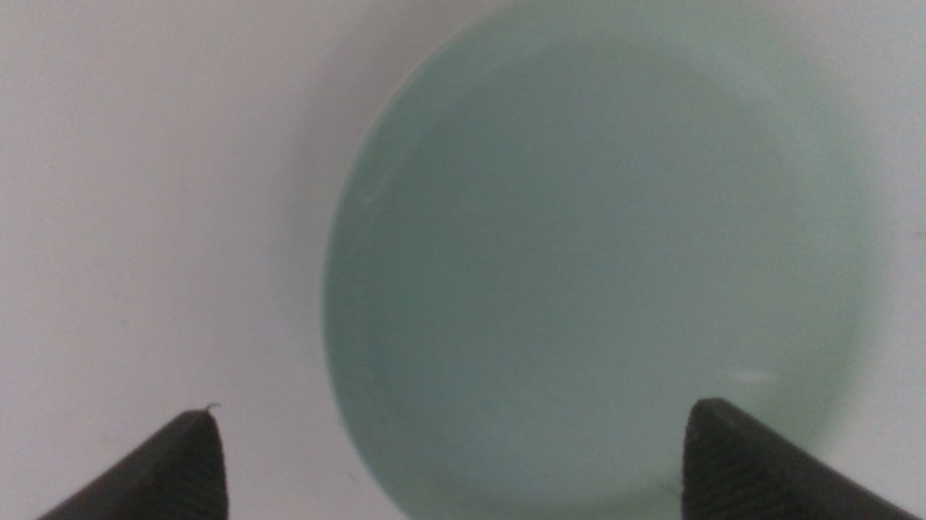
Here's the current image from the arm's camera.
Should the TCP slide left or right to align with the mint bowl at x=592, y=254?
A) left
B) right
B
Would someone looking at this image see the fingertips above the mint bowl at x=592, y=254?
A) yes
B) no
B
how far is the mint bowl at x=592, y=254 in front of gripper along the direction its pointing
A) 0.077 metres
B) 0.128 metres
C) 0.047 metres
B
